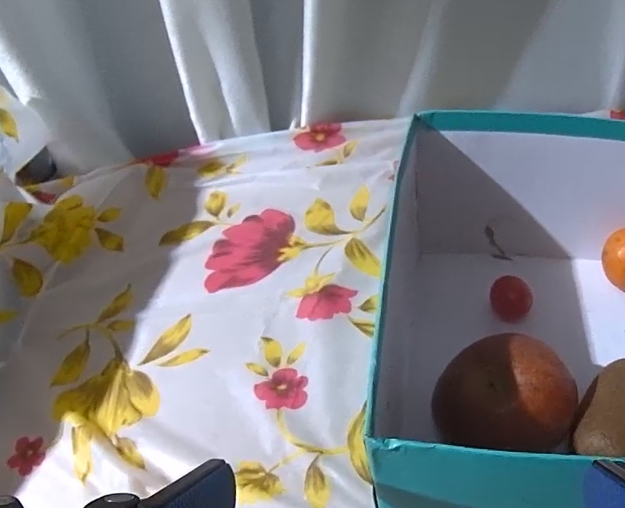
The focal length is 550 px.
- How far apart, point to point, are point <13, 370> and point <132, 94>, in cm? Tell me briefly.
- I'd say 27cm.
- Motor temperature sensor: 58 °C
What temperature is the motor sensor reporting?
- 58 °C
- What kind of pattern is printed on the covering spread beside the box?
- Floral
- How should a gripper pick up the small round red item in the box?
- Grip it gently with light force so that it doesn't get squashed.
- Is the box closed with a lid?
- No, the box is open at the top.
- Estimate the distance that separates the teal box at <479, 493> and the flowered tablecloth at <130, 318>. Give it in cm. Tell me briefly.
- Just about 28cm.
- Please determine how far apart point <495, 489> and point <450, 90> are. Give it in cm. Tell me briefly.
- approx 40cm
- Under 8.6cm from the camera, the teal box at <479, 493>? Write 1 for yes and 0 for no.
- 0
